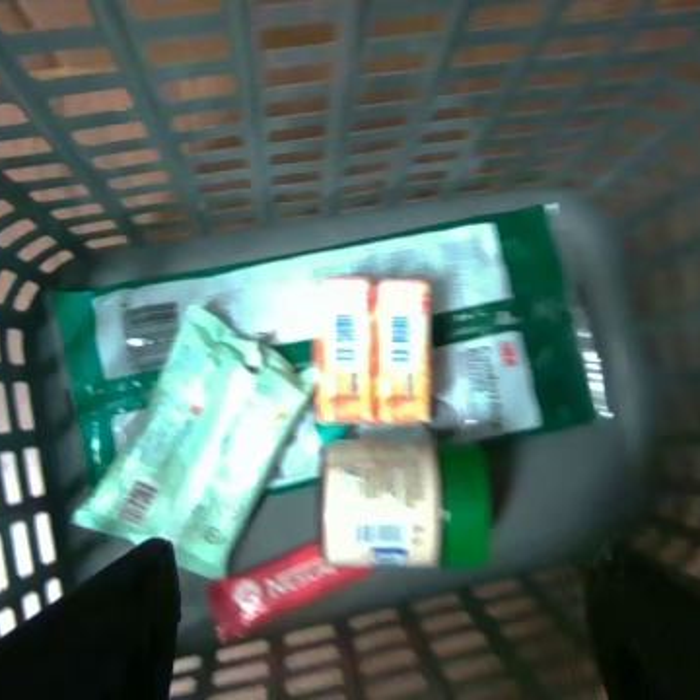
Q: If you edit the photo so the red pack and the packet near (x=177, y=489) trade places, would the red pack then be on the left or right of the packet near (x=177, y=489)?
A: left
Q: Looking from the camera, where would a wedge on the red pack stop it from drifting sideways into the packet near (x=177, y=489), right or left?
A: left
